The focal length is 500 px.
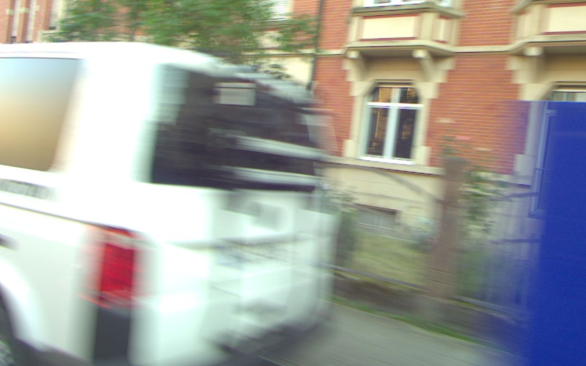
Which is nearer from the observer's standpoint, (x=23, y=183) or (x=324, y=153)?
(x=23, y=183)

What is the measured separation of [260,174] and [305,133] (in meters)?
0.44

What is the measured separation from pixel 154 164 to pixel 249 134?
1.77ft

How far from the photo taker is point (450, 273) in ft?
16.1

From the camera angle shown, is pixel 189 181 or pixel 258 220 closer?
pixel 189 181

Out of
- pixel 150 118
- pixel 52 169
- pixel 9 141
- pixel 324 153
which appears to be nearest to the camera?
pixel 150 118

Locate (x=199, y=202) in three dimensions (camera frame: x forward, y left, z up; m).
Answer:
(2.36, 0.43, -0.09)

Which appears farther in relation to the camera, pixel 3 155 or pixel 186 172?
pixel 3 155

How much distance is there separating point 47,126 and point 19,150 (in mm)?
172

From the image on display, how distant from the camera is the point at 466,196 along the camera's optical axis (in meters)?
5.01

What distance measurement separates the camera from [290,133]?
3269 mm

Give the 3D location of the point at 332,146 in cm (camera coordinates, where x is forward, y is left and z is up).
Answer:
(287, -23, 20)

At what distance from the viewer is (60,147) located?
246cm

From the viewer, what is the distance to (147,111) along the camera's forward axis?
7.33ft

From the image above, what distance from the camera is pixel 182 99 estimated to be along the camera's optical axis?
241cm

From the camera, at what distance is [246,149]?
2430 millimetres

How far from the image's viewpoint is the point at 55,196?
7.55 ft

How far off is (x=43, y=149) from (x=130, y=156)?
49 centimetres

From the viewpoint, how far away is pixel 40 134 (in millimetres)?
2383

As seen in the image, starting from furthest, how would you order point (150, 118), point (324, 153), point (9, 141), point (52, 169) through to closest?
1. point (324, 153)
2. point (9, 141)
3. point (52, 169)
4. point (150, 118)

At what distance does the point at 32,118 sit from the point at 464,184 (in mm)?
3863

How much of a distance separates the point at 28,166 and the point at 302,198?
1.41 metres

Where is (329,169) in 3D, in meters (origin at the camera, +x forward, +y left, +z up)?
(3.27, -0.25, 0.08)
